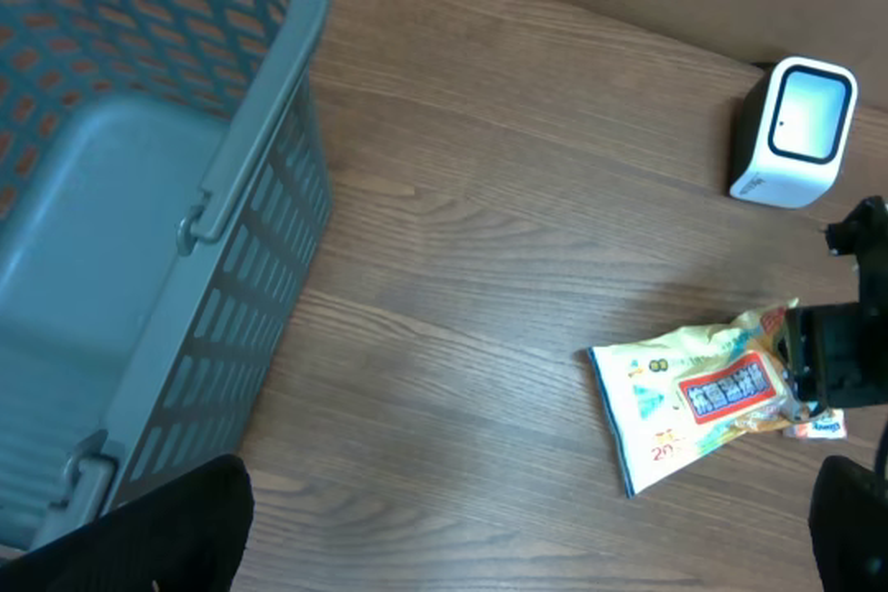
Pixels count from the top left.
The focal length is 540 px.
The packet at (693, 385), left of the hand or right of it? right
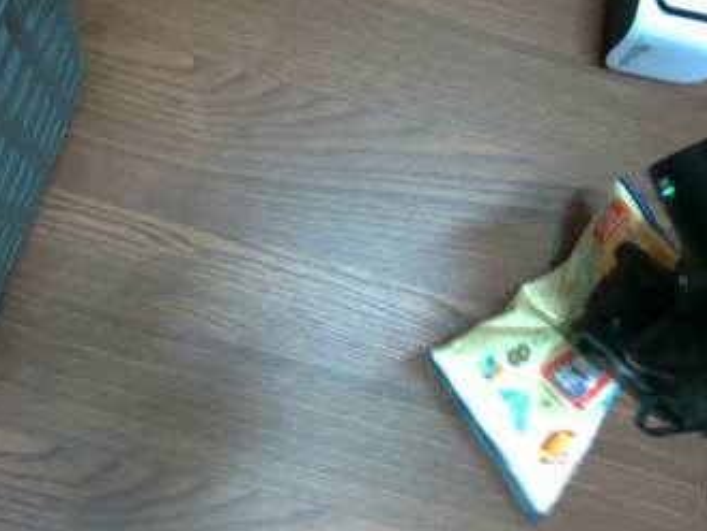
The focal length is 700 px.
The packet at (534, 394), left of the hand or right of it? right
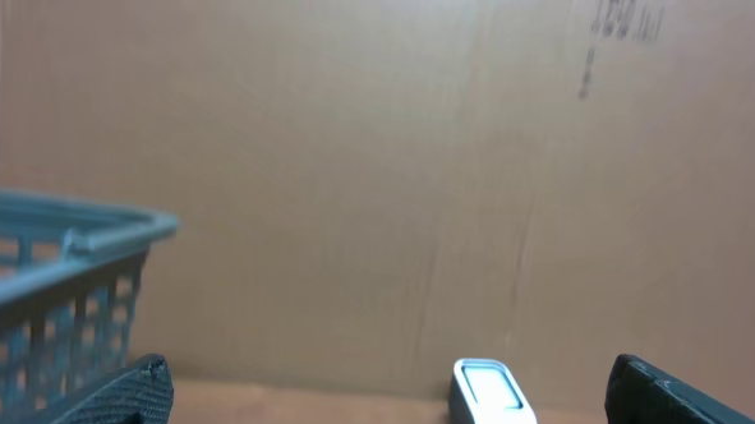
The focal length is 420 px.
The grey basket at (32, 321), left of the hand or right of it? left
